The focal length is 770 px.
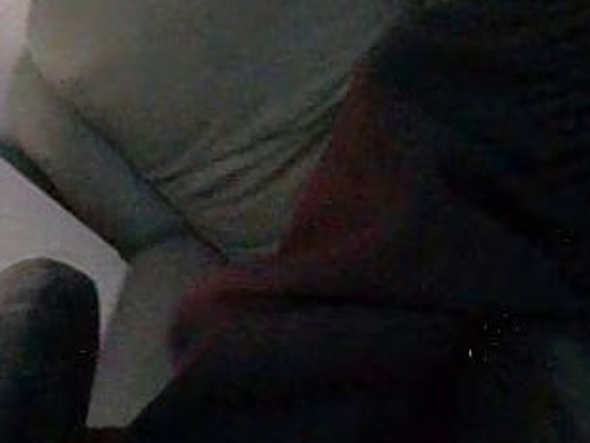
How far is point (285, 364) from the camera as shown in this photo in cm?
9.0

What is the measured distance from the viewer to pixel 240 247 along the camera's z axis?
0.939m

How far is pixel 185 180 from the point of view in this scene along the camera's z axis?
93.8 cm

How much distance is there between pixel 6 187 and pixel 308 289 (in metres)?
0.896

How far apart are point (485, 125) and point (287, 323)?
0.032 meters

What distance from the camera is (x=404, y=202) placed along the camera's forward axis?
0.087 m

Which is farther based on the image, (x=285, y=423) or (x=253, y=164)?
(x=253, y=164)

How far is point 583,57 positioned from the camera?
86 mm

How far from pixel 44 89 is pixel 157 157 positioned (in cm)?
19.7

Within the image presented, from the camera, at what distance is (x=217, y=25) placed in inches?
34.73

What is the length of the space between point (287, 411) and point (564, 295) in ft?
0.109

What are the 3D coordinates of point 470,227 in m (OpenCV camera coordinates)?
(0.019, 0.001, 0.085)

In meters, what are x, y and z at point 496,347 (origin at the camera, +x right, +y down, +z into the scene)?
(0.022, 0.014, 0.087)

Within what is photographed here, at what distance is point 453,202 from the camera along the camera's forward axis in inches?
3.34

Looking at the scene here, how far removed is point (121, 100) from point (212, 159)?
0.138 m

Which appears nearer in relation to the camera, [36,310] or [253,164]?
[36,310]

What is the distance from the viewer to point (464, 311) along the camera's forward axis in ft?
0.283

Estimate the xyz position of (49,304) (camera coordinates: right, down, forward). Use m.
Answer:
(-0.030, 0.010, 0.088)

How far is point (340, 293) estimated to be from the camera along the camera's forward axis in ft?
0.298

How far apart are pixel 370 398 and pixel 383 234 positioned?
0.019m
